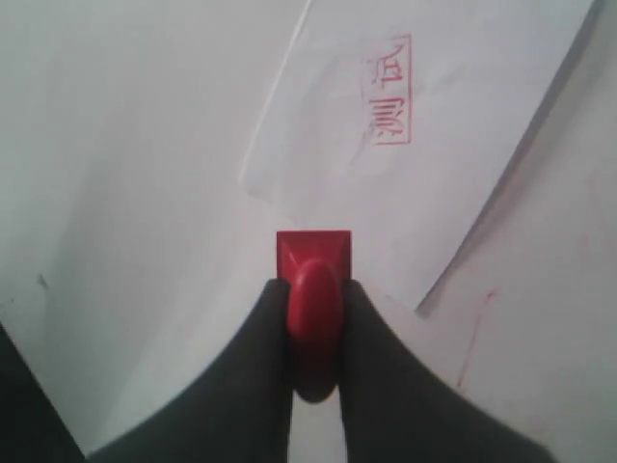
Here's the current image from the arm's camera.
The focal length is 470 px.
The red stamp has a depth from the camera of 18.1 centimetres.
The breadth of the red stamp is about 2.0 centimetres.
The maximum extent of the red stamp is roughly 3.9 centimetres.
